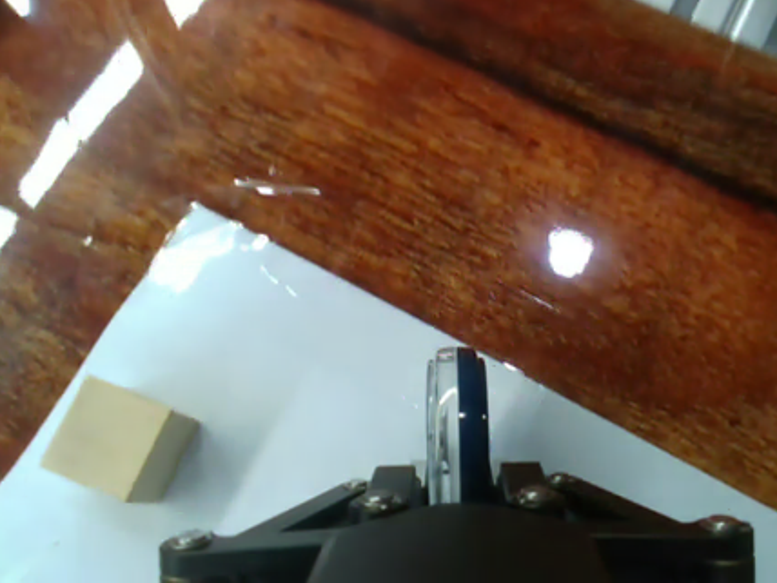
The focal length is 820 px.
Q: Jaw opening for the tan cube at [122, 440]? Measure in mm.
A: It measures about 38 millimeters.
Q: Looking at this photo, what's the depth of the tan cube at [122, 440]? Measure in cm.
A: 25.1 centimeters from the camera.
